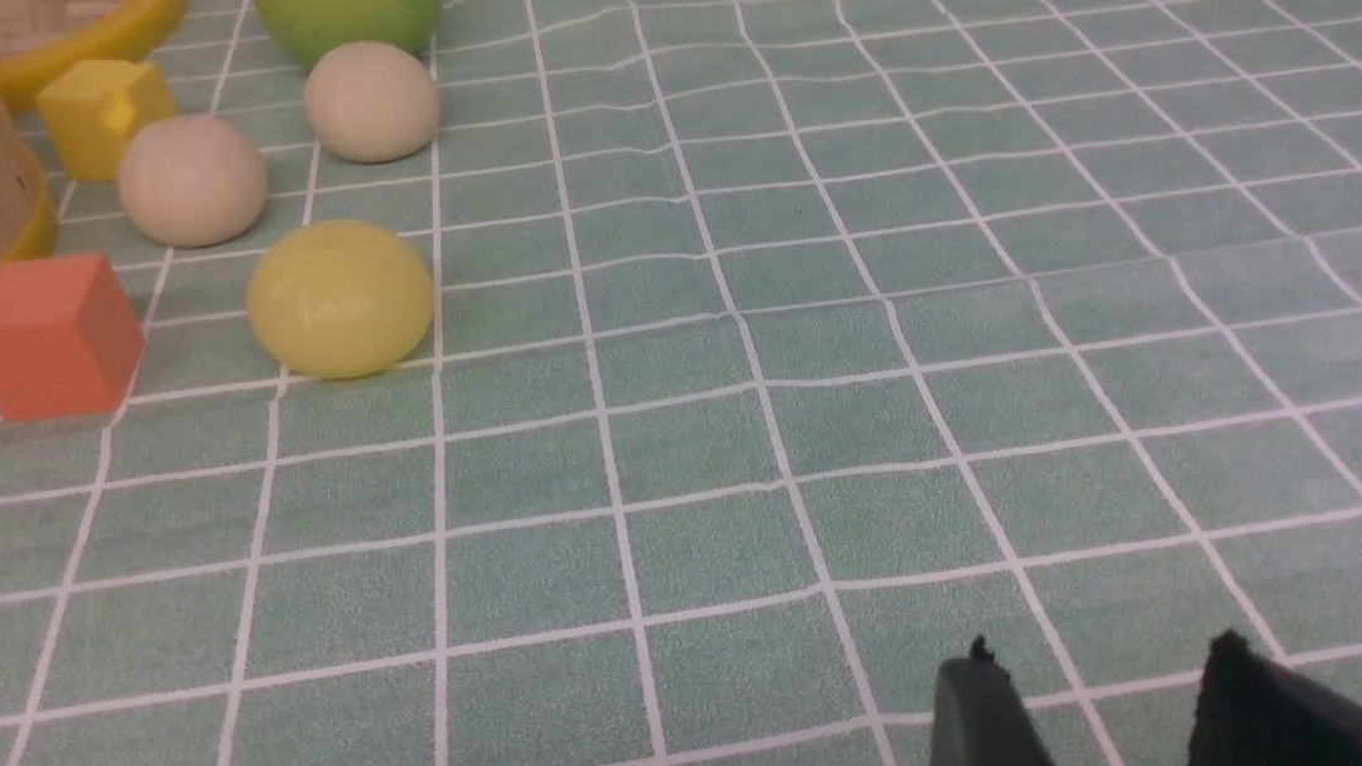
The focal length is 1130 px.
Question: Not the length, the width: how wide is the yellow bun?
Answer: 5.5 centimeters

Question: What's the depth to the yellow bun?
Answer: 33.4 centimeters

